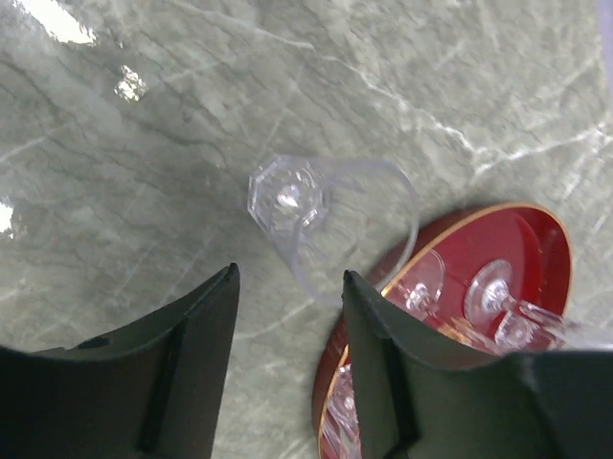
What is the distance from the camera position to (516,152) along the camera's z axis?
30.3 centimetres

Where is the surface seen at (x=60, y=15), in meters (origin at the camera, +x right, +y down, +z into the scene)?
(-0.092, -0.082, 0.140)

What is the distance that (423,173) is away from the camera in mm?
260

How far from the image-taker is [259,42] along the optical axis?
0.583 ft

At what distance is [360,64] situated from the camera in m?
0.21

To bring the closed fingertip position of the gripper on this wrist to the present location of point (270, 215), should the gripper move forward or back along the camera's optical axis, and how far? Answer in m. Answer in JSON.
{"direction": "forward", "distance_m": 0.063}

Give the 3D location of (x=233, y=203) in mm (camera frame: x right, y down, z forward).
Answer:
(-38, -15, 200)

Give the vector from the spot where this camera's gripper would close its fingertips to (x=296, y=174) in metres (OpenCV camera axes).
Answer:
(0.001, -0.050, 0.063)

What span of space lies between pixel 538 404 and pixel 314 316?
0.23m

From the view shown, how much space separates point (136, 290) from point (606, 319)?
2.117ft

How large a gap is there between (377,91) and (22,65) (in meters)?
0.17

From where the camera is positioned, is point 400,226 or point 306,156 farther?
point 400,226

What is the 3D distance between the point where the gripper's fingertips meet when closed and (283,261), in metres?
0.08

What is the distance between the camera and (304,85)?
0.643 feet

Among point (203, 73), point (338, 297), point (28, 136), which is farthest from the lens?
point (338, 297)

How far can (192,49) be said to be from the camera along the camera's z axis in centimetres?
16.5

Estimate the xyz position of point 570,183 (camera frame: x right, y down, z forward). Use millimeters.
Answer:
(258, -48, 361)

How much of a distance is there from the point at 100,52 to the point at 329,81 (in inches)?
4.31

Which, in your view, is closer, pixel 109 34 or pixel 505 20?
pixel 109 34

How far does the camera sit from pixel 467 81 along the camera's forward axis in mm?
251

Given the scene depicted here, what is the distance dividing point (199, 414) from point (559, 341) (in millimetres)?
362

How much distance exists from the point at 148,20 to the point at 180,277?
0.12m

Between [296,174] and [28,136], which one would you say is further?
[296,174]

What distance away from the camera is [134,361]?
0.06 meters

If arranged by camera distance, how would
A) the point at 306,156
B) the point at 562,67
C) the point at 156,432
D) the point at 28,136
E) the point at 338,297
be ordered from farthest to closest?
the point at 562,67
the point at 338,297
the point at 306,156
the point at 28,136
the point at 156,432

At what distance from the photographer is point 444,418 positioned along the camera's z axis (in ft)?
0.16

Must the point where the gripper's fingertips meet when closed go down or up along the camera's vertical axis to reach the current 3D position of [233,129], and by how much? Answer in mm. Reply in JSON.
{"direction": "up", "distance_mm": 69}
